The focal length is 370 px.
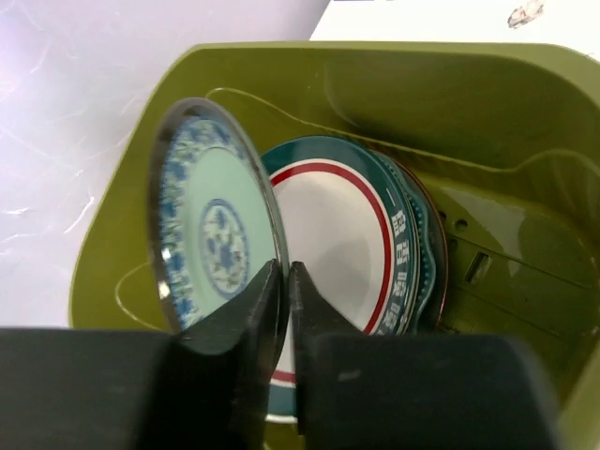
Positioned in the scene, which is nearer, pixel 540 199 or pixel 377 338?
pixel 377 338

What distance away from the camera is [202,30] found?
450mm

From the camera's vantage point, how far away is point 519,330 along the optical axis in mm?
223

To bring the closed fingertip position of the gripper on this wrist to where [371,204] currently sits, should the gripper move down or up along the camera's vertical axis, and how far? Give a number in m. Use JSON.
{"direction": "up", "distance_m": 0.033}

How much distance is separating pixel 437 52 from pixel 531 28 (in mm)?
217

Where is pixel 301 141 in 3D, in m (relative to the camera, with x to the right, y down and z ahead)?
(0.001, -0.067, 0.277)

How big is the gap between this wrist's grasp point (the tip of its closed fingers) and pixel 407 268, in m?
0.09

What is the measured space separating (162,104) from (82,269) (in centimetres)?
17.2

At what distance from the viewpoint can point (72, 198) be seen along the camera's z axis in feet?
1.47

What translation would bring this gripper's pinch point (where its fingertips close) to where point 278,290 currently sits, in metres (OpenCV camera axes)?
(0.000, 0.001, -0.040)

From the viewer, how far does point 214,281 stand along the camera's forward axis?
204mm

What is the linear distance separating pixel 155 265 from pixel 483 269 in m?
0.22

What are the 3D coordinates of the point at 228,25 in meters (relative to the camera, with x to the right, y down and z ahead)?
(-0.092, -0.261, 0.464)

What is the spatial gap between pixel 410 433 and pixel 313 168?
0.25 meters

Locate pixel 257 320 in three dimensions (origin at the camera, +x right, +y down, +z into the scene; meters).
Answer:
(-0.010, 0.021, 0.087)

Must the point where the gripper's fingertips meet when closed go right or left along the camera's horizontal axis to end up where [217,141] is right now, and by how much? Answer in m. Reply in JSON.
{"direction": "left", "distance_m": 0.033}

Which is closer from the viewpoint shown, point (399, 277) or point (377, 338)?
point (377, 338)

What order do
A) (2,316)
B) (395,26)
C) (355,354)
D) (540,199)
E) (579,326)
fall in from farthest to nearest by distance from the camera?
1. (2,316)
2. (395,26)
3. (540,199)
4. (579,326)
5. (355,354)

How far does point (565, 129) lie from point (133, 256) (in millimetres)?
369

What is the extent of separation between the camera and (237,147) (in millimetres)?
161

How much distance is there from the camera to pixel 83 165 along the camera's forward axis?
44.0cm

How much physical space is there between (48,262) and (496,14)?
566mm

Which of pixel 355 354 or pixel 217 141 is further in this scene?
pixel 217 141

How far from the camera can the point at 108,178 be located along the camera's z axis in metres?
0.46

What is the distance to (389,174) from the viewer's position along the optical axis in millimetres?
224

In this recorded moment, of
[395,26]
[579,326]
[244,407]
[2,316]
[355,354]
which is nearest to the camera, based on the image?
[355,354]

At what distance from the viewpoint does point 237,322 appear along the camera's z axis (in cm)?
8.5
